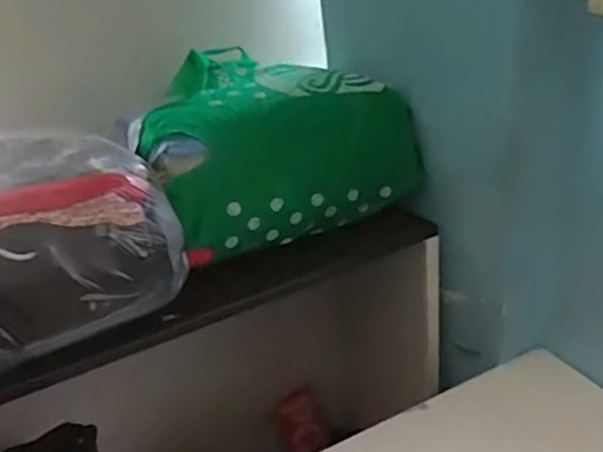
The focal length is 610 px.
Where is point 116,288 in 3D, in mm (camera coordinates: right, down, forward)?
(-197, 66, 649)

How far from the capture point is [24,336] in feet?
2.012

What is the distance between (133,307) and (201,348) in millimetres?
366

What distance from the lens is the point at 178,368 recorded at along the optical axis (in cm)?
99.6

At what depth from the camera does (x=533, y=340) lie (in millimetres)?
904

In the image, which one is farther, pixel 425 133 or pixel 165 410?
pixel 165 410

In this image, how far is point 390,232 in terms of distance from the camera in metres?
1.180

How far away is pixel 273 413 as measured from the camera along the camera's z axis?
1.215 m

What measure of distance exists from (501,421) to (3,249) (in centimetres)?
65.4

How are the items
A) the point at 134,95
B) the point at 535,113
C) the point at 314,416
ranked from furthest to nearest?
the point at 314,416, the point at 134,95, the point at 535,113

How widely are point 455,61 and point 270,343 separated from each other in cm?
62.0

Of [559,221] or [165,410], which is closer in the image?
[559,221]

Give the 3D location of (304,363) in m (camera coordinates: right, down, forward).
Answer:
(0.005, 0.279, 1.235)

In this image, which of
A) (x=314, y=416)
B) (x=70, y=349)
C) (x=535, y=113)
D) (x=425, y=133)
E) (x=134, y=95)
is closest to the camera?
(x=70, y=349)

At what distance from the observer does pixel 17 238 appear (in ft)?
1.953

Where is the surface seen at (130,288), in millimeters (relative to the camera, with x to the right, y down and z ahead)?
(-184, 67, 657)

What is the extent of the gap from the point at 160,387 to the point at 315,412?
0.419 meters

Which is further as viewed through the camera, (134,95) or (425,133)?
(134,95)

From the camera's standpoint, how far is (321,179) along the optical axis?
81.0 centimetres

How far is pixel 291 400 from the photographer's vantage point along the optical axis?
4.073ft

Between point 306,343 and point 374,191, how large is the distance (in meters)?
0.470

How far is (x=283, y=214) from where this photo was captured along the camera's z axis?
80.1 centimetres

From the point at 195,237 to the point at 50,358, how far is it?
209 millimetres
